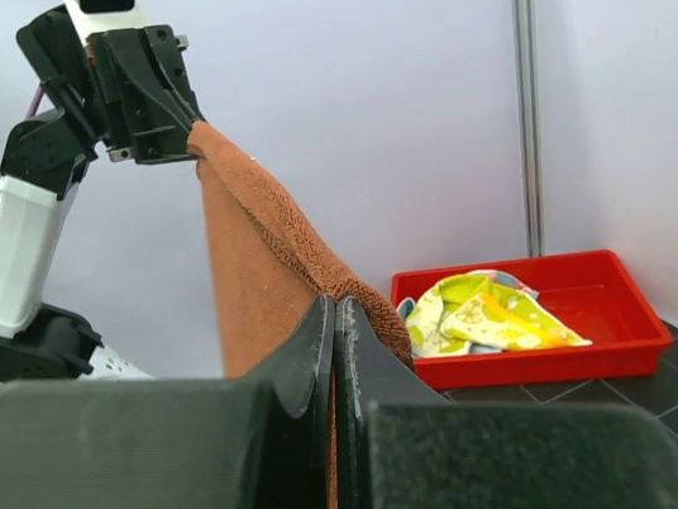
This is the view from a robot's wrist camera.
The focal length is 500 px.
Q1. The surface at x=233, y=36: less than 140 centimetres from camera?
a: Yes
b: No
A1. a

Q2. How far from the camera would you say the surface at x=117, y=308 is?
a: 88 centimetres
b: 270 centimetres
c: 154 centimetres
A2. a

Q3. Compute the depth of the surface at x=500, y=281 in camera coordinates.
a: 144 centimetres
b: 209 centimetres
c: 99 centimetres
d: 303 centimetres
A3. c

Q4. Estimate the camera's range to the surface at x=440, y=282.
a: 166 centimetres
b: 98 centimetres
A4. b

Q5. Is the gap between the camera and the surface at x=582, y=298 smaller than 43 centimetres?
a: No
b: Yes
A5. a

